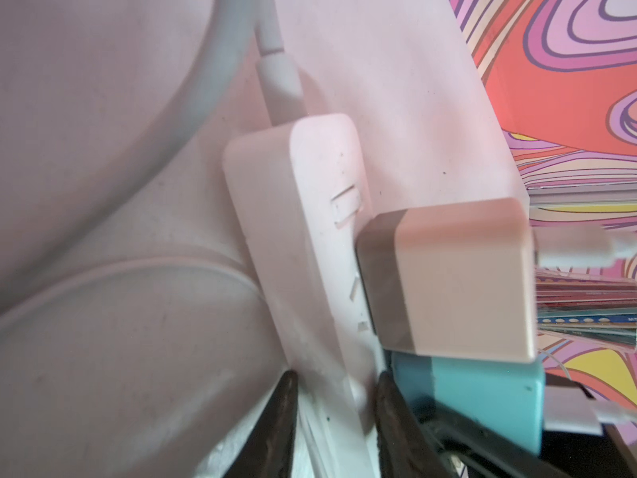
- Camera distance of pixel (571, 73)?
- Roughly 29.5 cm.
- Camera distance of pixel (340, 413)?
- Roughly 9.2 cm.
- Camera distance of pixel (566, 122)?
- Roughly 37.4 cm.
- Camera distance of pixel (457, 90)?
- Roughly 22.6 cm.
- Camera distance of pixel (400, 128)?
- Roughly 15.9 cm.
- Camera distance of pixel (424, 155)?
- Roughly 18.5 cm.
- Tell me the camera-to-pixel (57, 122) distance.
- Roughly 5.8 cm.
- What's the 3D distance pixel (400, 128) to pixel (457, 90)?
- Roughly 11.4 cm.
